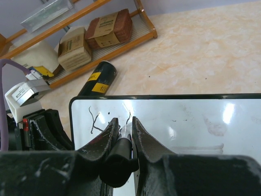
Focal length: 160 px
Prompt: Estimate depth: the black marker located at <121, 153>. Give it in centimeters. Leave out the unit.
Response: 7.2

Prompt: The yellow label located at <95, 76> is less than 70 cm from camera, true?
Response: yes

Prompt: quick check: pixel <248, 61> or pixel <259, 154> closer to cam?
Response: pixel <259, 154>

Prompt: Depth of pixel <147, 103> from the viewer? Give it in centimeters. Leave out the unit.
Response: 20.7

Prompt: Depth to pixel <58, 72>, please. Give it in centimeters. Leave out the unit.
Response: 58.6

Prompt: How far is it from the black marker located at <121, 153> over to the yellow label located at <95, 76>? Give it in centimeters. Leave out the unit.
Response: 37.7

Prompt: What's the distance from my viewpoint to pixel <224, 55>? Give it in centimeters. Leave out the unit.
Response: 37.5

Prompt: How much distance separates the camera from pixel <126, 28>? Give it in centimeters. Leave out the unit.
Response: 49.4

